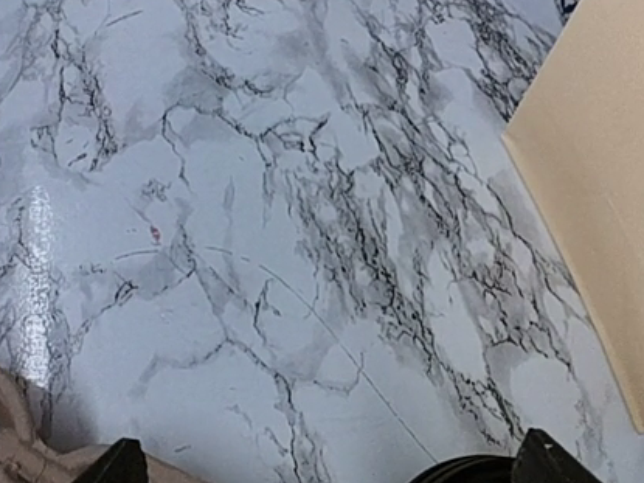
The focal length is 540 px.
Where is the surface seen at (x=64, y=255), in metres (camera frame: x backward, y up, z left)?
(-0.263, -0.009, 0.137)

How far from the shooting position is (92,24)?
0.34 m

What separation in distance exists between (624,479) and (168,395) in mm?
249

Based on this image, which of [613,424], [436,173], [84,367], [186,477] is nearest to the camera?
[186,477]

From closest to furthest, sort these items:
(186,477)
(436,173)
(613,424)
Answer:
(186,477)
(613,424)
(436,173)

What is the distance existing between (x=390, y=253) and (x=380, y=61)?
14.6cm

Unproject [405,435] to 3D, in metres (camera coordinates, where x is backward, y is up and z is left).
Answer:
(-0.249, -0.095, -0.040)

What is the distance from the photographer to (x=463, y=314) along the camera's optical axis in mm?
281

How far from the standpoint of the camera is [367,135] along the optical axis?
1.063 ft

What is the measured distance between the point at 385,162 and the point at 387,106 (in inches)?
1.75

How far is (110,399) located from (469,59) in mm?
325

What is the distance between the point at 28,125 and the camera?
11.56 inches

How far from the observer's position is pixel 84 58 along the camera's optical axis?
0.32 meters

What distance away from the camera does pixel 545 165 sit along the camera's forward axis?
0.30m

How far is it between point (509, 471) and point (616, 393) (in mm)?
101

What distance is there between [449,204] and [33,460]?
25.6 centimetres

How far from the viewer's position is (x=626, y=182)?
239 millimetres

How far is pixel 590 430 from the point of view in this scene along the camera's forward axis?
26.0 cm

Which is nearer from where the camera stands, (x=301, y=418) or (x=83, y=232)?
(x=301, y=418)

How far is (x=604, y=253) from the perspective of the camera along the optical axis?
0.27m

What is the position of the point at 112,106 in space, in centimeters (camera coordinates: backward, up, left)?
(-30.8, 8.2, 13.1)

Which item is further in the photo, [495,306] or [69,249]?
[495,306]

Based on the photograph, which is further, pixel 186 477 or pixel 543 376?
pixel 543 376
